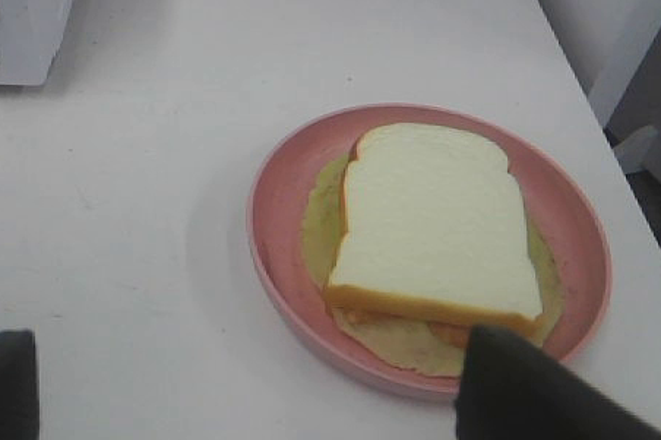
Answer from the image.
The axial distance from the jaws to the sandwich at (x=436, y=224) is 26.2 cm.
In the left-right direction, the sandwich at (x=436, y=224) is displaced from the claw by 10.7 cm to the right.
